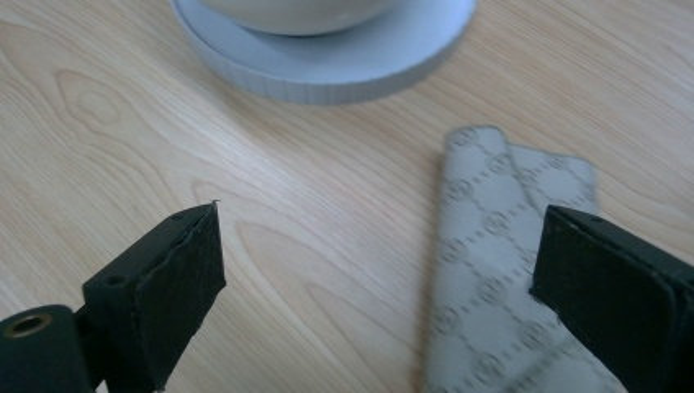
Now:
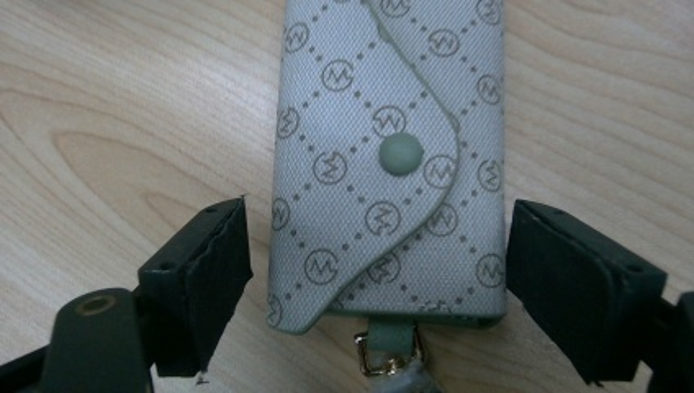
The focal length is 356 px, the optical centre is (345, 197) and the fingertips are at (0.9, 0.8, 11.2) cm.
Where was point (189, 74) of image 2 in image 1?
[351, 194]
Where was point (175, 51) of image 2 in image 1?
[343, 176]
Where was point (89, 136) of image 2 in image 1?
[266, 229]
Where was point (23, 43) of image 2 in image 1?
[224, 149]
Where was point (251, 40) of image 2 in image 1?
[404, 179]
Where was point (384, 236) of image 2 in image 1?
[537, 351]
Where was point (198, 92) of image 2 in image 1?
[359, 210]
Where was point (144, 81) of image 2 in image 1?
[316, 193]
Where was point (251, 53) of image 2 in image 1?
[403, 189]
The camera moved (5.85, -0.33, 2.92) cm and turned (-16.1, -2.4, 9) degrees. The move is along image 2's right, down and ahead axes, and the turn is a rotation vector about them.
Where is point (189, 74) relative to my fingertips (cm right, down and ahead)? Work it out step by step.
Same point in image 1: (351, 194)
Lens distortion: small
With the camera's turn undone = (351, 194) rotated by (16.1, 2.4, -9) degrees = (358, 89)
Parallax in x = 358 − 189 = 169 px
Pixels from centre = 358 − 345 = 13 px
Depth = (focal length × move right − pixels from centre × move ahead) ÷ parallax = (356 × 5.85 − 13 × 2.92) ÷ 169 = (2082.6 − 37.96) ÷ 169 = 2044.64 ÷ 169 = 12.1 cm
Right of the camera = (x − centre x) × depth ÷ focal length = (189 − 345) × 12.1 ÷ 356 = -5.3 cm
Down from the camera = (y − centre y) × depth ÷ focal length = (74 − 197) × 12.1 ÷ 356 = -4.2 cm
From the fingertips = (right, down, depth) − fingertips = (-5.3, -4.2, 12.1) − (0.9, 0.8, 11.2) = (-6.2, -5.0, 0.9) cm
Between the fingers? no
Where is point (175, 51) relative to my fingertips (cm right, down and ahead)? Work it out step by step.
Same point in image 1: (343, 176)
Lens distortion: small
With the camera's turn undone = (343, 176) rotated by (16.1, 2.4, -9) degrees = (347, 71)
Parallax in x = 347 − 175 = 172 px
Pixels from centre = 347 − 345 = 2 px
Depth = (focal length × move right − pixels from centre × move ahead) ÷ parallax = (356 × 5.85 − 2 × 2.92) ÷ 172 = (2082.6 − 5.84) ÷ 172 = 2076.76 ÷ 172 = 12.1 cm
Right of the camera = (x − centre x) × depth ÷ focal length = (175 − 345) × 12.1 ÷ 356 = -5.8 cm
Down from the camera = (y − centre y) × depth ÷ focal length = (51 − 197) × 12.1 ÷ 356 = -5.0 cm
From the fingertips = (right, down, depth) − fingertips = (-5.8, -5.0, 12.1) − (0.9, 0.8, 11.2) = (-6.7, -5.8, 0.9) cm
Between the fingers? no
